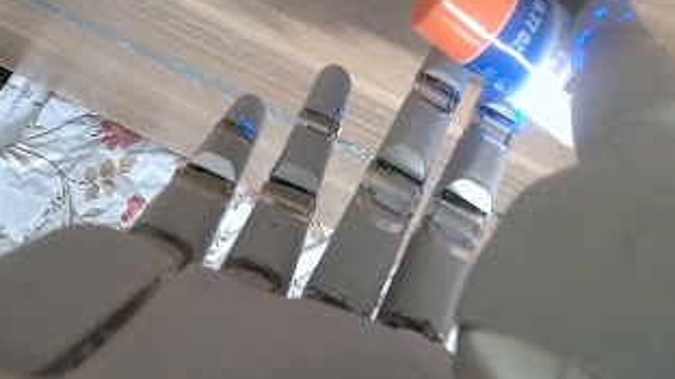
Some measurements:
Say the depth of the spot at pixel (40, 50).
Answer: around 17.2 inches
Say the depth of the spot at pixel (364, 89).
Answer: around 8.9 inches
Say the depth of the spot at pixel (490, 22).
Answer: around 4.4 inches
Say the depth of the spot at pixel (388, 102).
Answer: around 8.9 inches
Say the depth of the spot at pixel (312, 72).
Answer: around 9.3 inches
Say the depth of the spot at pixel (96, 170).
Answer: around 22.7 inches
